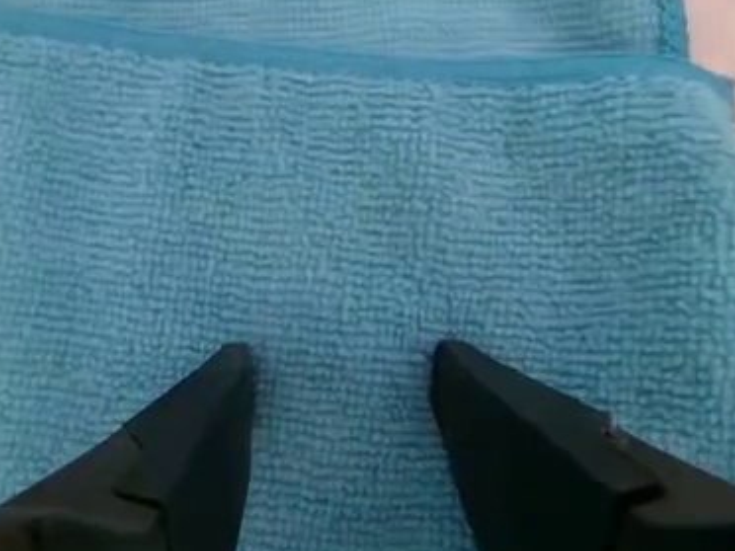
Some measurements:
### distance from camera to the spot at (494, 380)?
9.2 cm.

### How far is the spot at (494, 380) away from the spot at (508, 89)?
5.7 cm.

### What is the depth separation between the spot at (603, 544) and the spot at (374, 484), the farther of the two?
4.5 cm.

### Tell me how far into the scene the spot at (95, 277) sits, measured from the camera.
11.3 cm.

### Estimate the camera's range to the spot at (423, 399).
11.2 cm.

### If I'm looking through this camera, how far away is the spot at (360, 421)?
11.1 cm.

### How distant is the spot at (95, 277) from the spot at (423, 399)?
6.3 cm.

